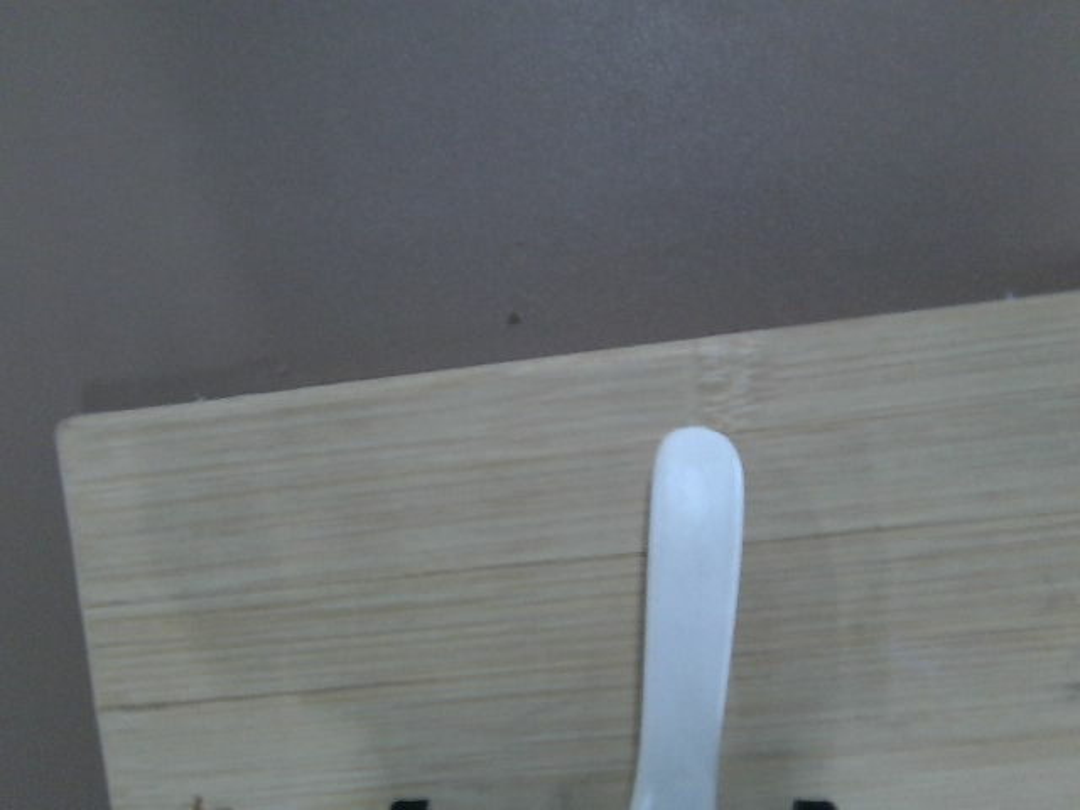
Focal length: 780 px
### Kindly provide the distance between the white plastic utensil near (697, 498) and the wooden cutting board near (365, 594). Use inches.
2.8

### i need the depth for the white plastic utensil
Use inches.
6.0

